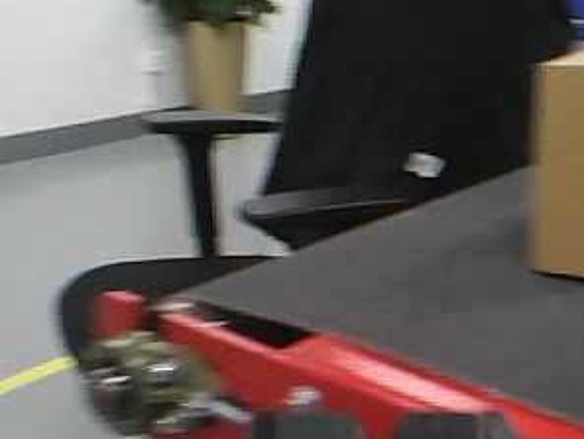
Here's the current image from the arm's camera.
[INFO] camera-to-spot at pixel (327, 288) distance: 28.0 inches
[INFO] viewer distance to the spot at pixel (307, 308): 26.6 inches
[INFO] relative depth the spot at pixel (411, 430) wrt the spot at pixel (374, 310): -21.9 inches
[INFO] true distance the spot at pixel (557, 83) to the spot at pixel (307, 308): 9.2 inches
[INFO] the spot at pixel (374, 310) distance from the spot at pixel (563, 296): 5.4 inches
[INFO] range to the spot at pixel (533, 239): 28.4 inches
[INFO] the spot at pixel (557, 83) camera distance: 26.1 inches
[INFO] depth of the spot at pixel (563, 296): 26.7 inches
